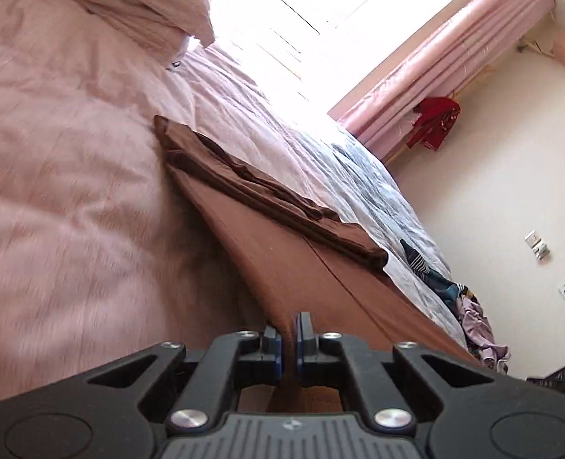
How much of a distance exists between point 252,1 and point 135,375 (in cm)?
276.9

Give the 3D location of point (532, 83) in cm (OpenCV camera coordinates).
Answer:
(180.8, -108.7, 194.0)

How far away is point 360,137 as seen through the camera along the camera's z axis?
231.7 cm

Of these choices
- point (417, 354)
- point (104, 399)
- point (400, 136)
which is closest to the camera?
point (104, 399)

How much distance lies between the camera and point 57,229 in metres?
0.223

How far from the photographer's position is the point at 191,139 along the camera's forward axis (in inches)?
17.93

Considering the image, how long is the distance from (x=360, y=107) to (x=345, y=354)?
2290 millimetres

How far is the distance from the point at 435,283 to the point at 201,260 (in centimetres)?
85.8

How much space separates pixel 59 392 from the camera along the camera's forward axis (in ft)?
0.201

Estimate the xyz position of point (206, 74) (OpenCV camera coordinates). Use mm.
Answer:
(-188, -383, 804)

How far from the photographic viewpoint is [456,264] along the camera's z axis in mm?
2022

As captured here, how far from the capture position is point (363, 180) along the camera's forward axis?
1.253 m

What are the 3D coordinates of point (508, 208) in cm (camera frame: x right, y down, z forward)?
(140.0, -14.1, 187.0)

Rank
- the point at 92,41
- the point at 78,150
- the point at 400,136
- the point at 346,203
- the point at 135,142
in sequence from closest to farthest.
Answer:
the point at 78,150 → the point at 135,142 → the point at 92,41 → the point at 346,203 → the point at 400,136

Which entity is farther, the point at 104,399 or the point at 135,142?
the point at 135,142

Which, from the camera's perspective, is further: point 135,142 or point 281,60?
point 281,60

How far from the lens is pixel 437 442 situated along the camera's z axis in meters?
0.050

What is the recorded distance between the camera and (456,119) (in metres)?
2.338

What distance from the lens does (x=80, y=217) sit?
249 mm

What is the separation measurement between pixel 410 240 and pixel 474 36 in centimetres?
178.3

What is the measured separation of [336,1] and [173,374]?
9.723 ft

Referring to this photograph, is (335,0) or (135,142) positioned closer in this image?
(135,142)

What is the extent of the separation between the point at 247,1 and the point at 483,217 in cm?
223.8
